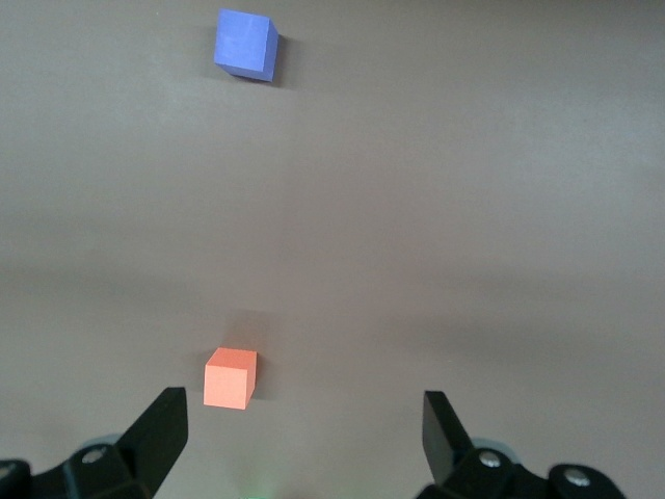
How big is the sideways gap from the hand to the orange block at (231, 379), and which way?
13.2 cm left
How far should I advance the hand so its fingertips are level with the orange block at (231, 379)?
38.4 cm
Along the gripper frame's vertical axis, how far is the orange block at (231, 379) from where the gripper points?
16.6 cm down
